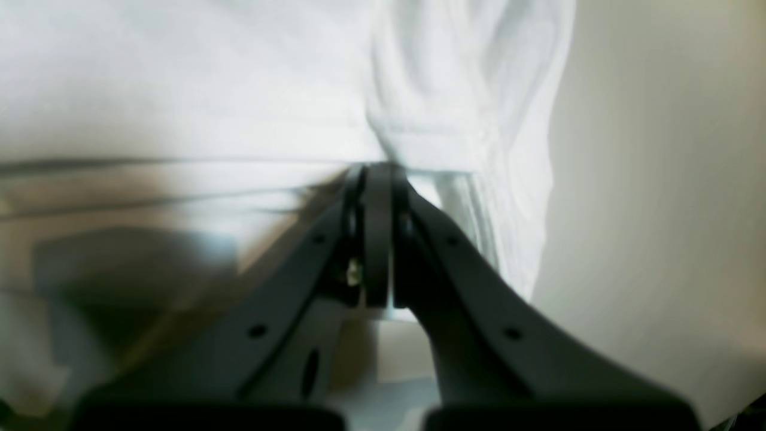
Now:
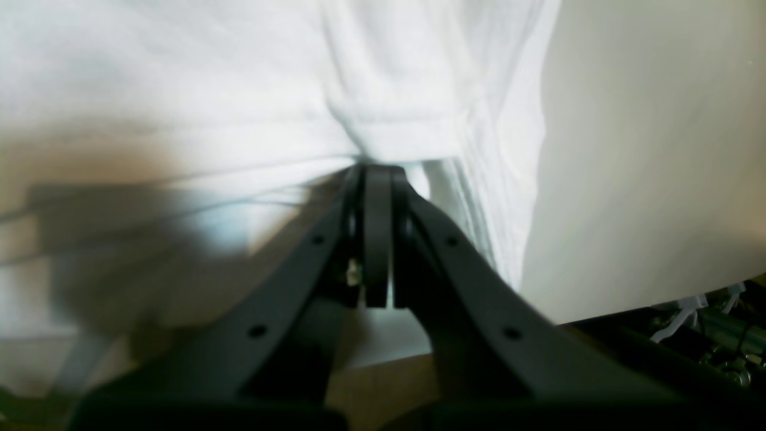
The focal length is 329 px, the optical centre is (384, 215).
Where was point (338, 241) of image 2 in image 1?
on the gripper
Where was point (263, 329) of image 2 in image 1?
on the gripper
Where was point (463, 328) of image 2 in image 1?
on the gripper
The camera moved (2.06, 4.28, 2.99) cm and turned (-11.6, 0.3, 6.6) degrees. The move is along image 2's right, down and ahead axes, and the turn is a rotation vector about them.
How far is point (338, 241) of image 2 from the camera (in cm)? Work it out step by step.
Match in image 1: it moves with the camera, so can't triangulate
Depth by eye ~ 8.5 cm
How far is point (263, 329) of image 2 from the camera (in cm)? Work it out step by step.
Match in image 1: it moves with the camera, so can't triangulate
Depth by eye ~ 6.0 cm
